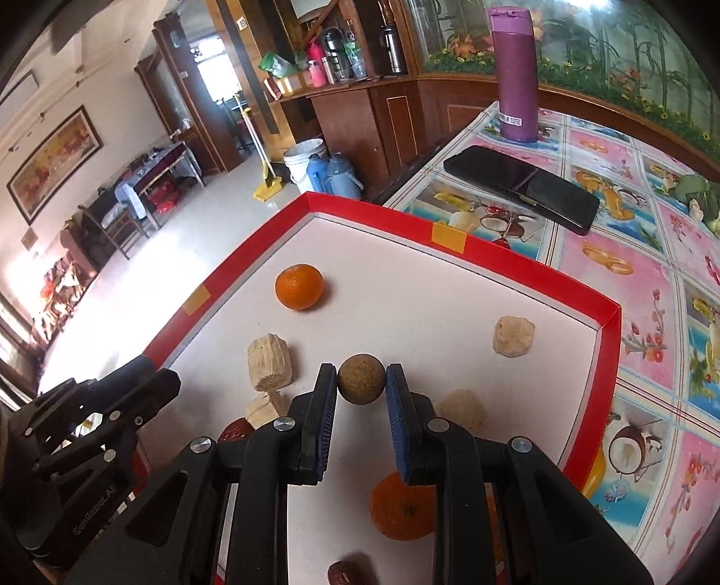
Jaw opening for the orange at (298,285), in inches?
Looks like 1.2 inches.
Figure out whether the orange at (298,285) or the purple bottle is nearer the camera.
The orange.
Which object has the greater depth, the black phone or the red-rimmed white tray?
The black phone sits farther back.
